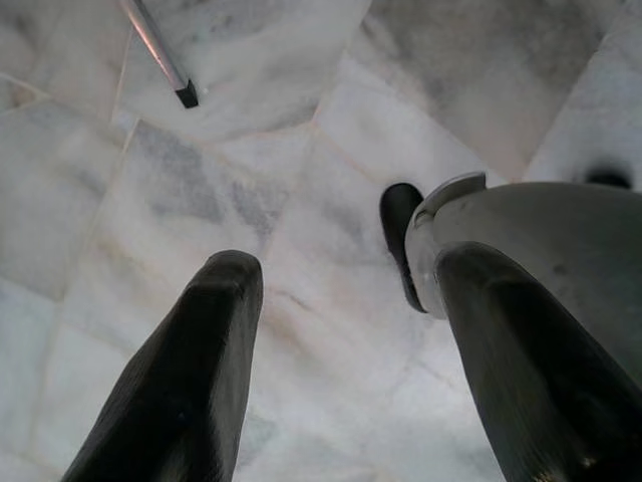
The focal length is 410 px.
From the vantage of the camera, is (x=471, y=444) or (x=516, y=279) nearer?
(x=516, y=279)

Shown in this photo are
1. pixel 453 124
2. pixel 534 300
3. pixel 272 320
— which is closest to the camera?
pixel 534 300

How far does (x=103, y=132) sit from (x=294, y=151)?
0.305 metres

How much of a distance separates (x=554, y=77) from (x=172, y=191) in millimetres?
592

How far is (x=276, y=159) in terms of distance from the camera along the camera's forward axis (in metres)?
0.622

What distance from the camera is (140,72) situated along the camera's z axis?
62.3cm

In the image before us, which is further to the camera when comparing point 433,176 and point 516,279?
point 433,176

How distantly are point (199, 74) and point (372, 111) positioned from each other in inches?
10.59

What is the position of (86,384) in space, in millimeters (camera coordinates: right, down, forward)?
(-405, 244, 695)

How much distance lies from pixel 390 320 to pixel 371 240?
129 mm

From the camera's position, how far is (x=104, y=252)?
663 mm

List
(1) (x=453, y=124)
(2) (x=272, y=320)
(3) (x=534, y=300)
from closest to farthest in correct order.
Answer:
(3) (x=534, y=300)
(1) (x=453, y=124)
(2) (x=272, y=320)

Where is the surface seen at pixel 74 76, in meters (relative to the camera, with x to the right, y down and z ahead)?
(-0.388, -0.257, 0.632)

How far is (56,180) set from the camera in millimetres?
656

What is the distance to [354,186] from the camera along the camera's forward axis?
61.5cm

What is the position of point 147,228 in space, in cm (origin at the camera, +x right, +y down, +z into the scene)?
(-28.1, -2.1, 65.2)

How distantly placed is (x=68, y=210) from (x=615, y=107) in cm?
84.4

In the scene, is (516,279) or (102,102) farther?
(102,102)

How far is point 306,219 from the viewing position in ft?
2.059

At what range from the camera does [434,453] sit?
2.143 feet

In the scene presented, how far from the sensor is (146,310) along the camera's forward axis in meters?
0.668

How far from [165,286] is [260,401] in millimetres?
243

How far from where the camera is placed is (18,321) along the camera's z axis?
0.692 metres
